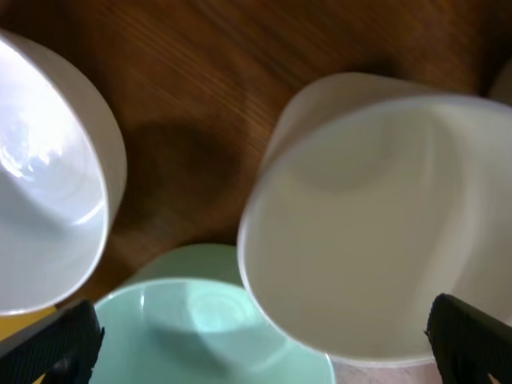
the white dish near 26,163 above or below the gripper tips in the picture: above
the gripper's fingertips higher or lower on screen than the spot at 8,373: higher
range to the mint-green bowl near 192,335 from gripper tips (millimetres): 128
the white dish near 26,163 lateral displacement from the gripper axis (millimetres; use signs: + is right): -117
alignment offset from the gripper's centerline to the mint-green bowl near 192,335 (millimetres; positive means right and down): -44, 93
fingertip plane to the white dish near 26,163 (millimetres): 85
